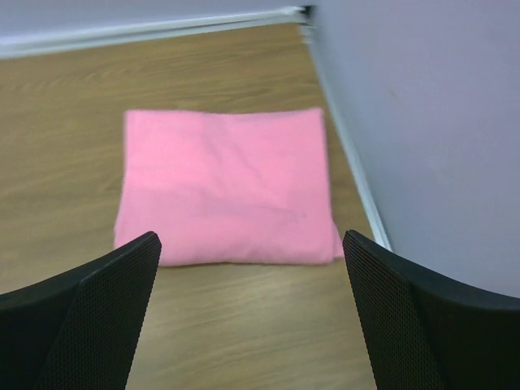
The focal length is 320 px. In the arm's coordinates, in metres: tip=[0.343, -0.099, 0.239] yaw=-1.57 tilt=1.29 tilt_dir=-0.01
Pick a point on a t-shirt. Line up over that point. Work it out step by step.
T-shirt: at (227, 187)
Where the gripper would land: (246, 297)
Error right in the picture ≈ -0.024 m
Error up in the picture ≈ 0.129 m
Picture right, in the arm's axes = (cos(yaw), sin(yaw)) = (cos(-1.57), sin(-1.57)) = (0.001, -1.000)
Picture up, in the arm's axes = (-sin(yaw), cos(yaw)) = (1.000, 0.001)
Move = error right * picture right + error up * picture up = -0.024 * (0.001, -1.000) + 0.129 * (1.000, 0.001) = (0.129, 0.024) m
Goal = tip + move = (0.343, -0.099) + (0.129, 0.024) = (0.472, -0.075) m
Length of the move = sqrt(0.129^2 + 0.024^2) = 0.131 m
Lined up to begin with (within 0.02 m)? 0.131 >= 0.02, so no
